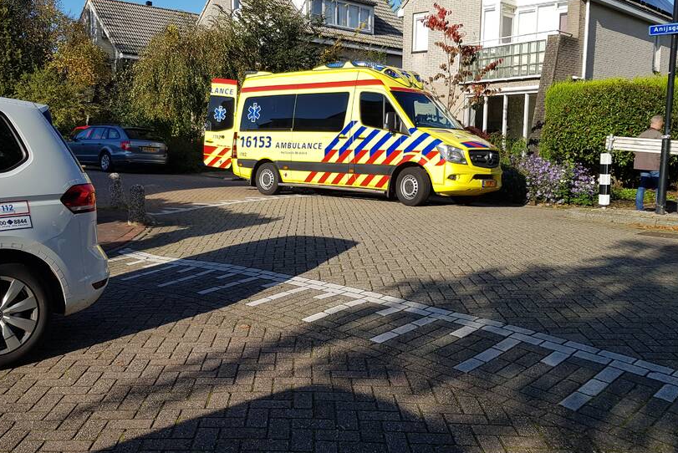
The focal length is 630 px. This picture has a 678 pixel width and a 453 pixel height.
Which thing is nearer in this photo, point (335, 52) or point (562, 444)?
point (562, 444)

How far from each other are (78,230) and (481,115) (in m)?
22.0

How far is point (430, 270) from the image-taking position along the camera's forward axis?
693cm

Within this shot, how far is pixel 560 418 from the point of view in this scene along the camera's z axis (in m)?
3.50

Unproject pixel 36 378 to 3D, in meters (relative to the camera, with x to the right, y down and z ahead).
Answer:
(-1.92, 0.96, 4.06)

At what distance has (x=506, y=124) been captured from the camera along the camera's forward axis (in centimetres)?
2237

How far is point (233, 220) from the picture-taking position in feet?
36.2

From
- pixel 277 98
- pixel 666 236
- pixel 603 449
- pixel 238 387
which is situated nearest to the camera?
pixel 603 449

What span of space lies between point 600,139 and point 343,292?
1049 centimetres

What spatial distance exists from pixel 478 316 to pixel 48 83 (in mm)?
25579

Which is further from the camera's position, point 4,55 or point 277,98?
point 4,55

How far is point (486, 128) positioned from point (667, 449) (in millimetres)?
21700

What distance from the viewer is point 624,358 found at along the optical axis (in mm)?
4319

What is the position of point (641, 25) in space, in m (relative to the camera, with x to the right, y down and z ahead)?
(11.53, -7.66, 23.49)

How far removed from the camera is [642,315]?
17.2 feet

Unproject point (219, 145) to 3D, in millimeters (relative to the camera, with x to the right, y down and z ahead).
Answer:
(-3097, -2093, 16282)

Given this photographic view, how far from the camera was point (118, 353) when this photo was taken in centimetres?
450

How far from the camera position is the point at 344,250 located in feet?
26.7

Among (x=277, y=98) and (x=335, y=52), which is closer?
(x=277, y=98)

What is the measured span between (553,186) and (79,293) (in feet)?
34.7

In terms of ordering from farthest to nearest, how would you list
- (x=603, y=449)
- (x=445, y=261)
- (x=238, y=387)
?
1. (x=445, y=261)
2. (x=238, y=387)
3. (x=603, y=449)

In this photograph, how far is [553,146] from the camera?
49.5ft

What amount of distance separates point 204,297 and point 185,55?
19518 millimetres
